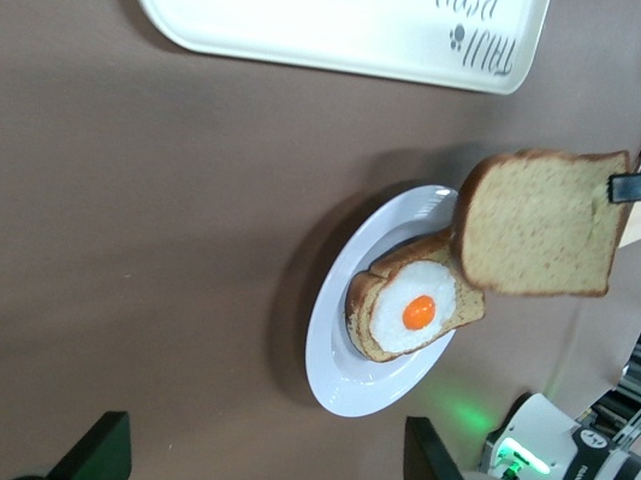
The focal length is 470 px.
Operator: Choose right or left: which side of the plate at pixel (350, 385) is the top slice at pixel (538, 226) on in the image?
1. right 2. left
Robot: 1. right
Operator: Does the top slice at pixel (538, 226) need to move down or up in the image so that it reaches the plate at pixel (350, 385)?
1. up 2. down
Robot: 2. down
